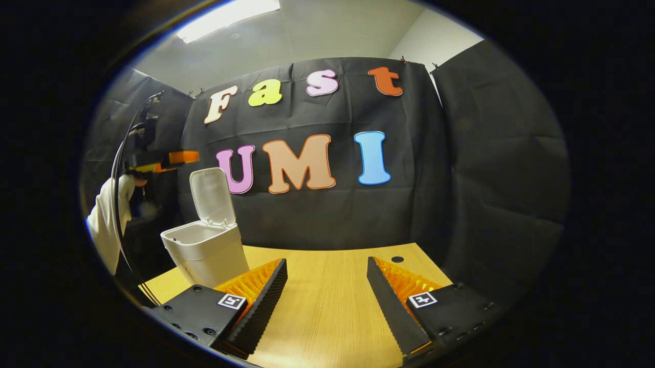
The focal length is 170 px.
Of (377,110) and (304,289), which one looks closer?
(304,289)

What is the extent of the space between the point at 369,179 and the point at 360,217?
0.722 ft

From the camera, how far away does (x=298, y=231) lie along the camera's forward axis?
0.887 m

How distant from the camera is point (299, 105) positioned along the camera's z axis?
81.5cm

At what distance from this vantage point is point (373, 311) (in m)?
0.345

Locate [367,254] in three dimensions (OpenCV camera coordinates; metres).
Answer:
(0.205, 0.282, 0.717)

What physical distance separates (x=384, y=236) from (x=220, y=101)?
1542mm

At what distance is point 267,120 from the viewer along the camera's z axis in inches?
33.49

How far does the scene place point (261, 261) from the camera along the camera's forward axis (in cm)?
70.7

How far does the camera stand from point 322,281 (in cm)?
53.4

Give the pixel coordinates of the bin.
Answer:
(207, 250)

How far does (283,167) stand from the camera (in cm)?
85.9

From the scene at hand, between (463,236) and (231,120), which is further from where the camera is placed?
(231,120)

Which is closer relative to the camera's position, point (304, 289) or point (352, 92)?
point (304, 289)

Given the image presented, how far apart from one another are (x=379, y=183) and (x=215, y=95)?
1467mm

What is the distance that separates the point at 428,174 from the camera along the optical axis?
0.749 m

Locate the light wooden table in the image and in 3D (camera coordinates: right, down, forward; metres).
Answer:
(327, 306), at (0.014, 0.350, 0.395)

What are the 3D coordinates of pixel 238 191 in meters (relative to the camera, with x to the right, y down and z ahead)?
(-0.507, -0.059, 0.919)

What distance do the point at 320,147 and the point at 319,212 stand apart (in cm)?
37.5

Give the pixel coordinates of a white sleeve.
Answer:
(105, 225)
